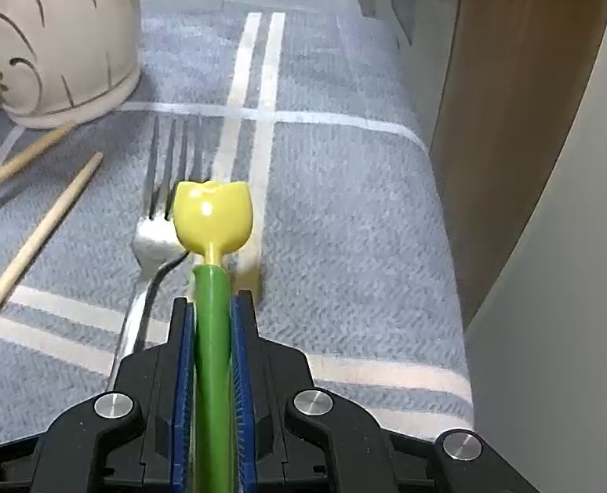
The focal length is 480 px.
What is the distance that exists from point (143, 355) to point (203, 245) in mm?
46

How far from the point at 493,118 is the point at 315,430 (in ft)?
1.624

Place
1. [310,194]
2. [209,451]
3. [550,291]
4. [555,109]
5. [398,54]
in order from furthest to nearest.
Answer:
[555,109]
[398,54]
[550,291]
[310,194]
[209,451]

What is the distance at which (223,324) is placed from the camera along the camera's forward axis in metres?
0.120

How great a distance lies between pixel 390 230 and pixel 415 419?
0.070 metres

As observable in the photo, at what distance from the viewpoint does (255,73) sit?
23.4 cm

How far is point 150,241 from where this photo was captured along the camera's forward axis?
6.58 inches

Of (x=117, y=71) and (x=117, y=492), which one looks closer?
(x=117, y=492)

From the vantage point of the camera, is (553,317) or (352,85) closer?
(553,317)

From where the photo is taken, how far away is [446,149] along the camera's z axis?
0.668m

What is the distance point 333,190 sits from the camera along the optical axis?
0.186 m

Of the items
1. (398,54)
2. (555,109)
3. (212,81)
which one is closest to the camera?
(212,81)

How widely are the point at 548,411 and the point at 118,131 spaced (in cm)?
24.2

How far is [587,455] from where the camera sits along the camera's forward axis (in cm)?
16.1

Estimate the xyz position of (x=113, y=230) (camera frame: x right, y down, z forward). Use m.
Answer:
(-0.071, -0.005, 0.171)

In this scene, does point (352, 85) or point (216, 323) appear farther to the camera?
point (352, 85)

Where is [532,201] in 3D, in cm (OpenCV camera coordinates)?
(21.6, -3.6, 41.6)

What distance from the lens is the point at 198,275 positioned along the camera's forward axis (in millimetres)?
128

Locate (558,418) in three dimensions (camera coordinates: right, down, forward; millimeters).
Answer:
(119, 80, 190)

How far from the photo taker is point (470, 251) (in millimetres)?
592

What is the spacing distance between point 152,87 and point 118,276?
11.8 cm

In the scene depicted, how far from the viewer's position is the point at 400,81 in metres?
0.240

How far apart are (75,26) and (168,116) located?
6.2cm
